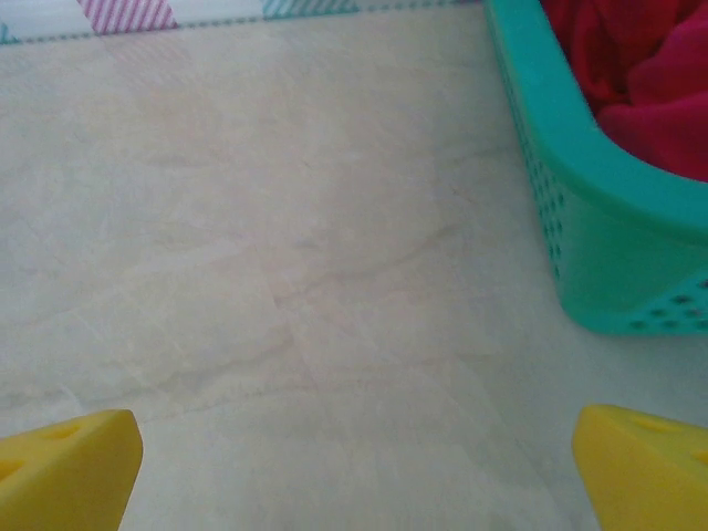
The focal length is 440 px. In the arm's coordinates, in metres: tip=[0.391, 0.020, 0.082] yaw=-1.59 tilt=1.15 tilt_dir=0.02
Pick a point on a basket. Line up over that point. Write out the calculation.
Basket: at (601, 264)
Spot straight below the gripper: (375, 500)
Gap right in the picture ≈ 0.075 m
Gap up in the picture ≈ 0.052 m
Picture right, in the arm's axes = (cos(yaw), sin(yaw)) = (cos(-1.59), sin(-1.59)) = (-0.019, -1.000)
Picture up, in the arm's axes = (-sin(yaw), cos(yaw)) = (1.000, -0.019)
Move = gap right × picture right + gap up × picture up = 0.075 × (-0.019, -1.000) + 0.052 × (1.000, -0.019) = (0.051, -0.076) m
New position = tip + move = (0.391, 0.020) + (0.051, -0.076) = (0.442, -0.056) m
Length of the move = √(0.051² + (-0.076)²) = 0.092 m
Lined up before moving (within 0.02 m)? 0.092 ≥ 0.02, so no
